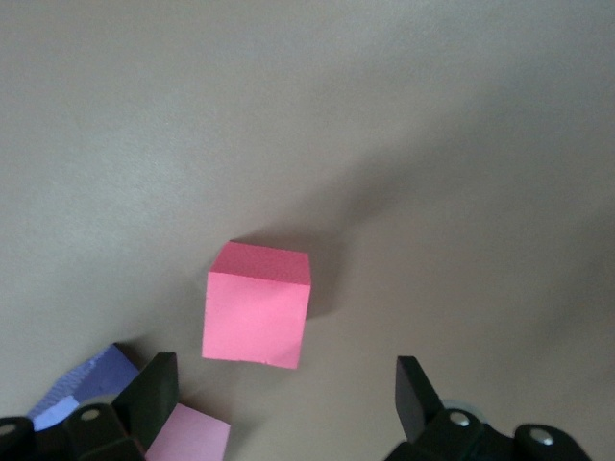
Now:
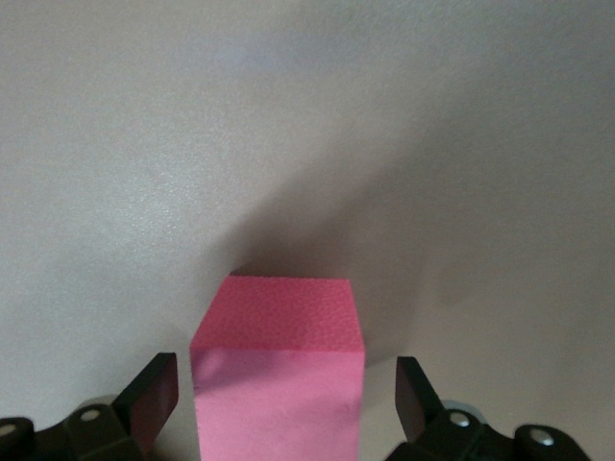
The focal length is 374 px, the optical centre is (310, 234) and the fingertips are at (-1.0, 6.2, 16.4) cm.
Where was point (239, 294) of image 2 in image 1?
[237, 250]
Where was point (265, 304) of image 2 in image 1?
[253, 258]
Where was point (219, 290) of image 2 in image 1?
[224, 247]
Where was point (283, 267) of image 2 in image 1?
[267, 243]
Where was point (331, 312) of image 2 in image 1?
[293, 267]
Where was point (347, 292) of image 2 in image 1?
[305, 259]
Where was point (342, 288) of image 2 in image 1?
[303, 257]
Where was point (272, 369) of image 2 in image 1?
[256, 290]
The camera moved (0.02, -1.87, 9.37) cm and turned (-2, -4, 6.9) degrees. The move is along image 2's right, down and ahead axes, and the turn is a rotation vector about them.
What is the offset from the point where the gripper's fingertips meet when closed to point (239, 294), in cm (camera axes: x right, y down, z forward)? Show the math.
Same point in image 1: (237, 250)
Lens distortion: small
Corrected for the turn = (237, 250) rotated by (2, 4, -6.9) degrees = (265, 244)
Shift in y = 244 − 294 = -50 px
Pixels from centre = 244 − 234 = 10 px
Depth = (focal length × move down − pixels from centre × move ahead) ÷ shift = (374 × (-1.87) − 10 × 9.37) ÷ (-50) = (-699.38 − 93.7) ÷ (-50) = -793.08 ÷ (-50) = 15.9 cm
Right of the camera = (x − centre x) × depth ÷ focal length = (239 − 310) × 15.9 ÷ 374 = -3.0 cm
Down from the camera = (y − centre y) × depth ÷ focal length = (294 − 234) × 15.9 ÷ 374 = 2.6 cm
Offset = (right, down, depth) − fingertips = (-3.0, 2.6, 15.9) − (-1.0, 6.2, 16.4) = (-2.0, -3.6, -0.5) cm
Would closing now pinch that exact spot? no
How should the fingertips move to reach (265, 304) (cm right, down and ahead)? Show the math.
Same point in image 1: (253, 258)
Lens distortion: small
Corrected for the turn = (253, 258) rotated by (2, 4, -6.9) degrees = (282, 250)
Shift in y = 250 − 304 = -54 px
Pixels from centre = 250 − 234 = 16 px
Depth = (focal length × move down − pixels from centre × move ahead) ÷ shift = (374 × (-1.87) − 16 × 9.37) ÷ (-54) = (-699.38 − 149.92) ÷ (-54) = -849.3 ÷ (-54) = 15.7 cm
Right of the camera = (x − centre x) × depth ÷ focal length = (265 − 310) × 15.7 ÷ 374 = -1.9 cm
Down from the camera = (y − centre y) × depth ÷ focal length = (304 − 234) × 15.7 ÷ 374 = 2.9 cm
Offset = (right, down, depth) − fingertips = (-1.9, 2.9, 15.7) − (-1.0, 6.2, 16.4) = (-0.9, -3.3, -0.7) cm
Would closing now pinch that exact spot? no
